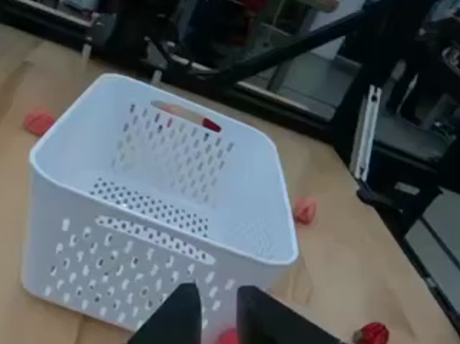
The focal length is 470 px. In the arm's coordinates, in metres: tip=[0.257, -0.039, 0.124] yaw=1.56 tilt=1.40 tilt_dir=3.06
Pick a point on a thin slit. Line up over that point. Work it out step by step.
Thin slit: pixel (185, 115)
Going straight down, the gripper lands: below the picture
Offset right in the picture ≈ 0.014 m
Offset up in the picture ≈ 0.316 m
Picture right, in the arm's axes = (cos(yaw), sin(yaw)) = (cos(1.56), sin(1.56)) = (0.011, 1.000)
Picture up, in the arm's axes = (-sin(yaw), cos(yaw)) = (-1.000, 0.011)
Move = offset right × picture right + offset up × picture up = 0.014 × (0.011, 1.000) + 0.316 × (-1.000, 0.011) = (-0.316, 0.017) m
Target = tip + move = (0.257, -0.039) + (-0.316, 0.017) = (-0.059, -0.022) m
Distance to move = √((-0.316)² + 0.017²) = 0.316 m
Lined up to begin with (within 0.02 m)? 0.316 ≥ 0.02, so no
